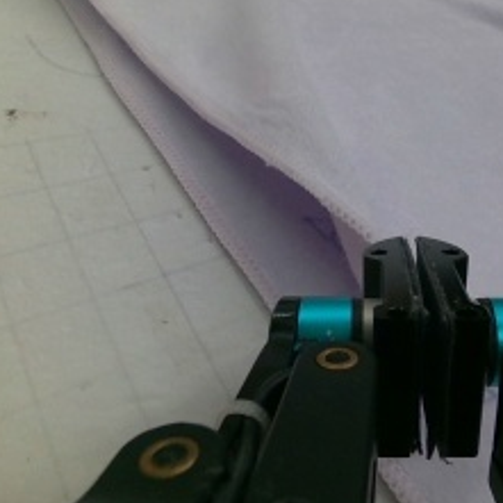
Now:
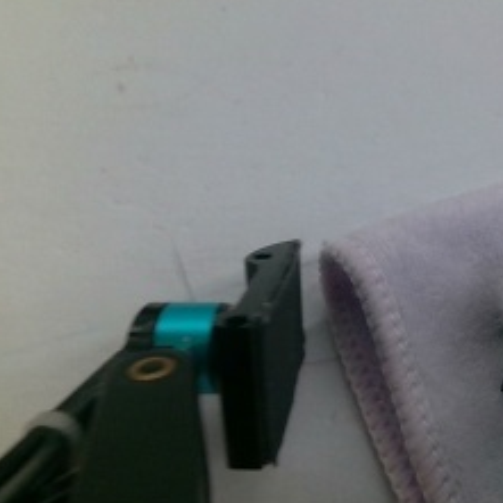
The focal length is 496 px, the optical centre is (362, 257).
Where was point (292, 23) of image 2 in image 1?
out of view
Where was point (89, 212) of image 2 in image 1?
out of view
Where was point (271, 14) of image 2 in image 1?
out of view
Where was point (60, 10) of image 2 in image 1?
out of view
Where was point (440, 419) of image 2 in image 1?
[177, 97]
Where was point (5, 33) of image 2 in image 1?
out of view
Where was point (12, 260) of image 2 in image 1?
out of view
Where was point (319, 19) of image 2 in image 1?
out of view
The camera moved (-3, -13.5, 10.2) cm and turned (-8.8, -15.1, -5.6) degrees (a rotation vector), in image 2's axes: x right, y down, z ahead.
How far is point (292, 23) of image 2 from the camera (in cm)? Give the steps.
In image 1: out of view, so can't triangulate
Estimated depth ≈ 16.1 cm
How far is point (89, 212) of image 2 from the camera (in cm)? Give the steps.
In image 1: out of view, so can't triangulate
Estimated depth ≈ 11.8 cm
